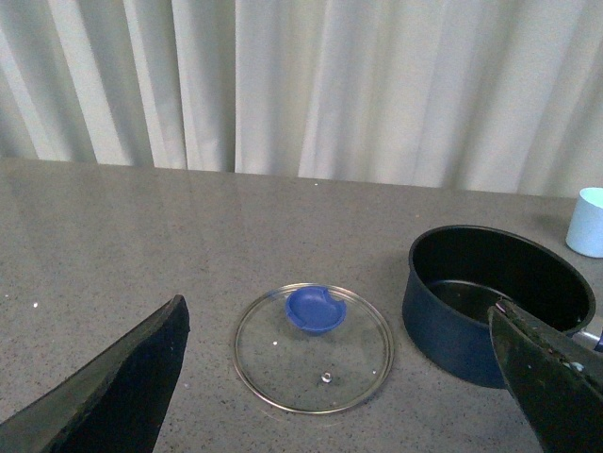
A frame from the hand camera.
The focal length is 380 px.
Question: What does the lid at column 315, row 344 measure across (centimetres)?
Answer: About 16.6 cm

